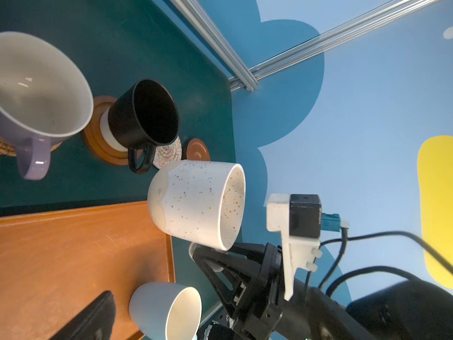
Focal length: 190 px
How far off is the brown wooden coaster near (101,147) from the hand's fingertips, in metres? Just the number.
0.289
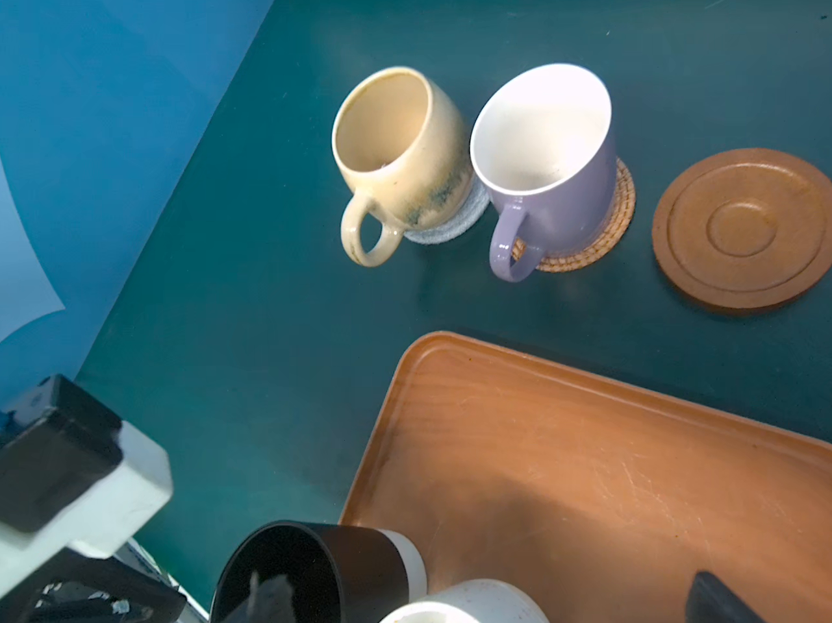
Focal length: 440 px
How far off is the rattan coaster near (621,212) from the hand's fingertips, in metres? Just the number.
0.296
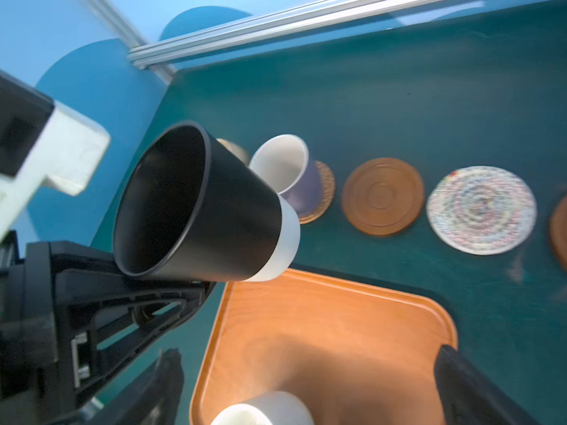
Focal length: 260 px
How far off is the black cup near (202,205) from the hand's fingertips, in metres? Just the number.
0.080
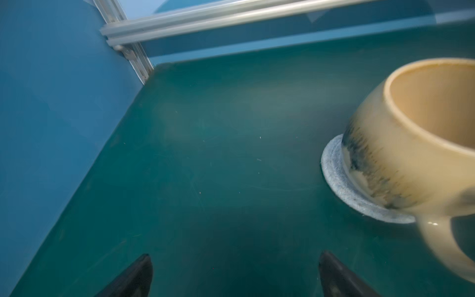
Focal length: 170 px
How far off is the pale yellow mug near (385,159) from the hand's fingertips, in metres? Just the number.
0.112
